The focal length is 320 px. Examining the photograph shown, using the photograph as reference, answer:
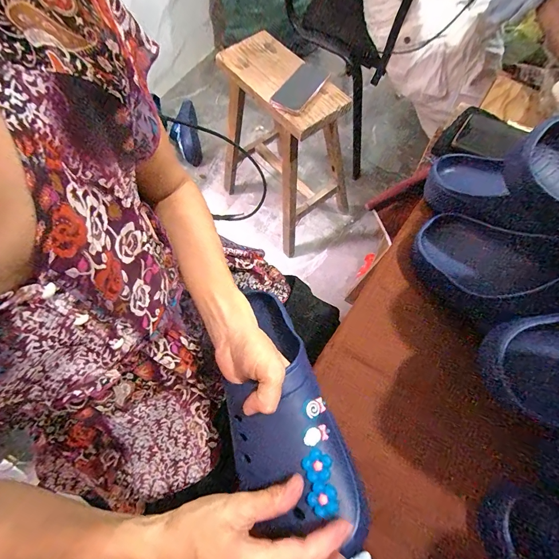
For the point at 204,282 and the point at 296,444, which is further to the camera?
the point at 204,282

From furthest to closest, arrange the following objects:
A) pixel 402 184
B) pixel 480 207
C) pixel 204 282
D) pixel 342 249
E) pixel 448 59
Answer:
pixel 342 249
pixel 448 59
pixel 402 184
pixel 480 207
pixel 204 282

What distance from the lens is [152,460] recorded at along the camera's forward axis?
1.363ft

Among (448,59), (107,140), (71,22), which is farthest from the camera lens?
(448,59)

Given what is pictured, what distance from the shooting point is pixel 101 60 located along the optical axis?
0.206 metres

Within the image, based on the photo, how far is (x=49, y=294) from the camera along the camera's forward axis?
0.235 m

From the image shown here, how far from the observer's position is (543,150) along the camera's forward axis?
32.0cm

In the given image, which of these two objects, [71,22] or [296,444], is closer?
[71,22]

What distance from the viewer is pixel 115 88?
220mm

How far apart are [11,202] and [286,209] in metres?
0.857

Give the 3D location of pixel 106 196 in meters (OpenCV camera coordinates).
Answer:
(-0.133, -0.064, 0.246)

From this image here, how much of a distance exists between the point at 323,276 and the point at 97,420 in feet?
3.030

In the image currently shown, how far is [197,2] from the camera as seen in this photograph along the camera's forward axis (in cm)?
155.5

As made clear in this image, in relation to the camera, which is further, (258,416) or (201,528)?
(258,416)

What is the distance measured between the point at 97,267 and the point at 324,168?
1235 mm

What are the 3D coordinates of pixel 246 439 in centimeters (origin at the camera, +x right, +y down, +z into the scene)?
(-3.1, 15.3, 30.5)

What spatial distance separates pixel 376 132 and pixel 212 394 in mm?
1400

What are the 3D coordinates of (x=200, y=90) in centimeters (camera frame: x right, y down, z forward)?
(-38.7, -92.8, 157.2)

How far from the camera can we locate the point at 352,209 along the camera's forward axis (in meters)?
1.259

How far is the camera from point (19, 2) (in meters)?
0.165

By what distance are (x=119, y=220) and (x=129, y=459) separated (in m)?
0.309

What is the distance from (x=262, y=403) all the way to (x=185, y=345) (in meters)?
0.173

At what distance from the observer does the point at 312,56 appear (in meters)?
1.055
